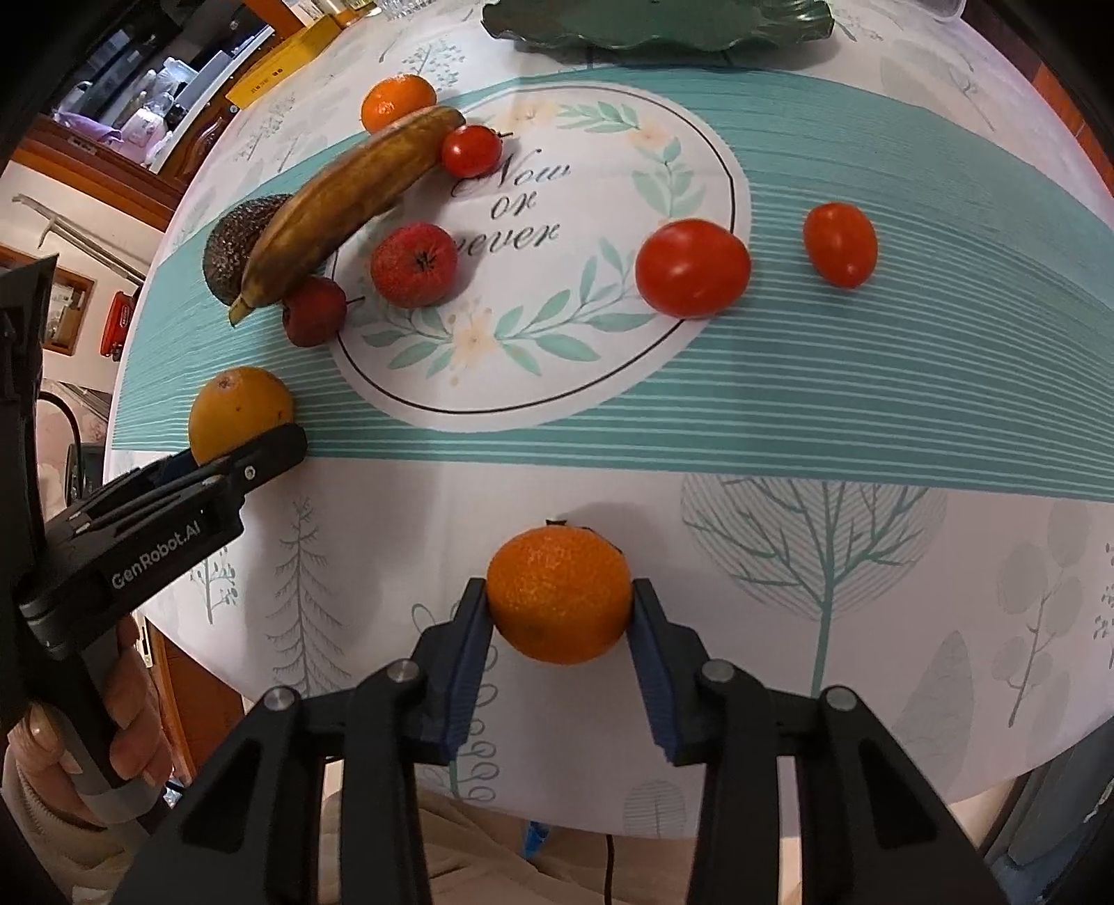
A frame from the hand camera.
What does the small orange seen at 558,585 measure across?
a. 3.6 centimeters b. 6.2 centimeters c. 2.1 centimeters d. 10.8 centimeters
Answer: a
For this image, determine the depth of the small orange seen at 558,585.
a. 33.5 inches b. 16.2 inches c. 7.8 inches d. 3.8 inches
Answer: d
